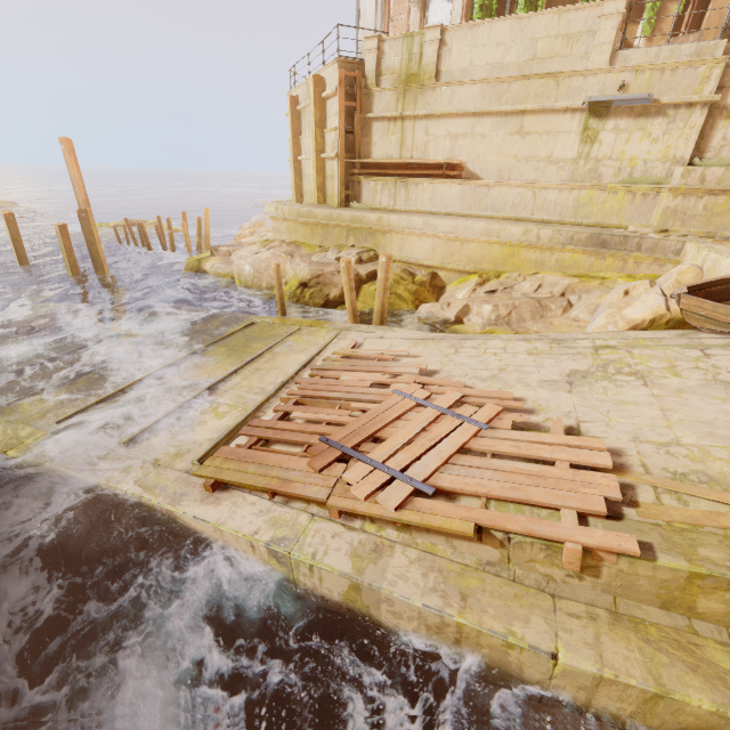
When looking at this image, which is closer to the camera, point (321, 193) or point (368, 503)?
point (368, 503)

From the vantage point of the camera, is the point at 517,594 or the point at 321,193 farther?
the point at 321,193

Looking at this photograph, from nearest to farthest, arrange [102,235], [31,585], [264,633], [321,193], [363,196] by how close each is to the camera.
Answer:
[264,633], [31,585], [363,196], [321,193], [102,235]

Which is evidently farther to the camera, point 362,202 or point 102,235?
point 102,235

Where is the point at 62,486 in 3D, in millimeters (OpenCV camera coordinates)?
(-4764, 1911, 5742)

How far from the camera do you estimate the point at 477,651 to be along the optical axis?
3549mm

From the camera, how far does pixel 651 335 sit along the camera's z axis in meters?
7.45

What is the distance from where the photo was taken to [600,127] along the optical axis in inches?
429

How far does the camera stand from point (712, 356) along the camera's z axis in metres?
6.46

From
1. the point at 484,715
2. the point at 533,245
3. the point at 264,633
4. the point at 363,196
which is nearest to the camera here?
the point at 484,715

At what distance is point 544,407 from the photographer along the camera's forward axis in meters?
5.87

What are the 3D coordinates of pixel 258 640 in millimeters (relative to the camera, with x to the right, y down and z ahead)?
(-1235, 3190, 4227)

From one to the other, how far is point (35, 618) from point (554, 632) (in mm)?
5927

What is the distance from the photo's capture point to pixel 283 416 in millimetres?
6508

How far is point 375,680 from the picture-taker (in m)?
3.95

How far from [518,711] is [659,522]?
234cm

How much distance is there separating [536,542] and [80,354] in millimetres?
11030

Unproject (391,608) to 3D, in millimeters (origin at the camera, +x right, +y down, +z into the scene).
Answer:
(279, 2533, 3797)

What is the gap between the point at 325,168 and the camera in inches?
642

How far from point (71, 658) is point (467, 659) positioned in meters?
4.38

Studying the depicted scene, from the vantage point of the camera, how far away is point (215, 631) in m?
4.32

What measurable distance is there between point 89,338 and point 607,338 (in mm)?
13294

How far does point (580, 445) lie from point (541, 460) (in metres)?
0.50
